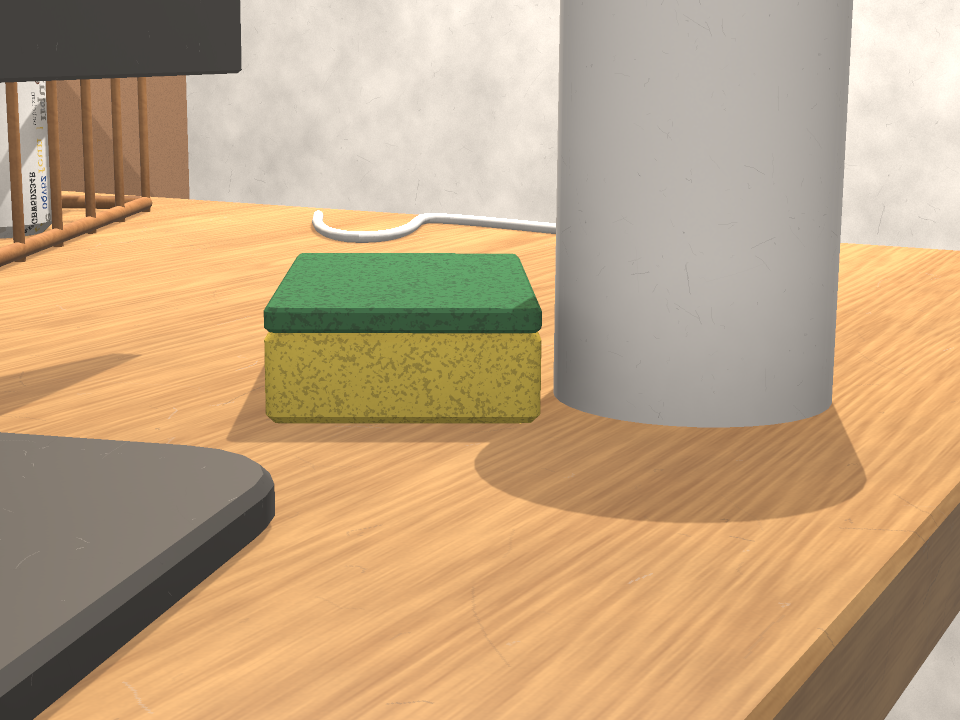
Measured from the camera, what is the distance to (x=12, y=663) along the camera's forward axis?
0.662 ft

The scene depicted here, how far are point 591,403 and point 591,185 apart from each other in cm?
5.3

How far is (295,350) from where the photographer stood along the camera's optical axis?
1.203 ft

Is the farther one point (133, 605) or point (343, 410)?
point (343, 410)

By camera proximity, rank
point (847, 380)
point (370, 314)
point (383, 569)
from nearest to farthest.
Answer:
point (383, 569) → point (370, 314) → point (847, 380)

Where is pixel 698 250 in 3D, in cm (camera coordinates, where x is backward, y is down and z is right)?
(-36.3, -2.5, 5.1)

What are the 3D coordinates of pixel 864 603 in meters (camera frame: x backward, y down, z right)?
(-0.258, 0.040, 0.063)

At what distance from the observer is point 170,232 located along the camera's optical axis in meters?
0.746

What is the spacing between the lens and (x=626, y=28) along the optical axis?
36.0 centimetres

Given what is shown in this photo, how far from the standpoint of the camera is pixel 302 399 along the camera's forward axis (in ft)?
1.210

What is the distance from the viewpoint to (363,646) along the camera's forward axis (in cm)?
23.5

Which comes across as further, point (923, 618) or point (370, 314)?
point (370, 314)

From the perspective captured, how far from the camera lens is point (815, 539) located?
28.7cm

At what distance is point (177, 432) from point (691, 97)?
14.1cm

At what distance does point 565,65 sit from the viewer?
1.250 ft

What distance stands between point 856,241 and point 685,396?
2.322ft

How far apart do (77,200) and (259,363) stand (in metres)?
0.431
